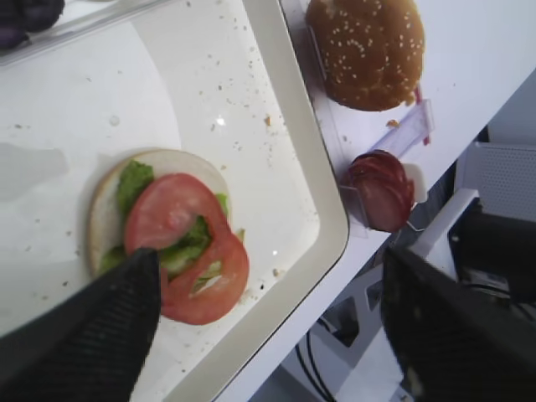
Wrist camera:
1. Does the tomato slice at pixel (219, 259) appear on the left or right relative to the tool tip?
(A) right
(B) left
B
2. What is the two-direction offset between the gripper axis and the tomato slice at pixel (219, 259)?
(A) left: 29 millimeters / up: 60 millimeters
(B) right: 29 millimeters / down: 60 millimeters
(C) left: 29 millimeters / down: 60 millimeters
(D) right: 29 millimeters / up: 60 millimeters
C
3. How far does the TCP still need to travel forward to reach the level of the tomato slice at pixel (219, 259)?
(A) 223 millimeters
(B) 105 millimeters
B
